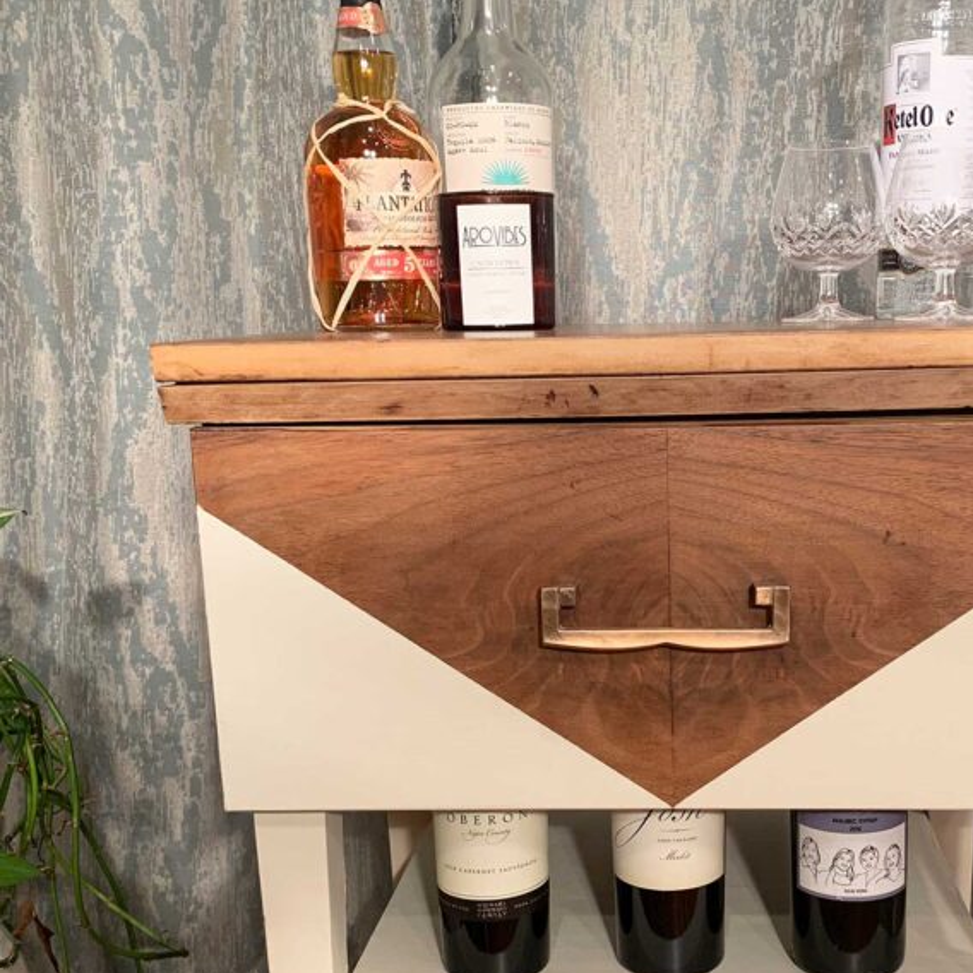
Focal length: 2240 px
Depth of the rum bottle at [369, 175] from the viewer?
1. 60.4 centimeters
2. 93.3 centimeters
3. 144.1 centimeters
3.
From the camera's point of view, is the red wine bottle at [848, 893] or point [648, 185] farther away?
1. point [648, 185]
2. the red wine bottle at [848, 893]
1.
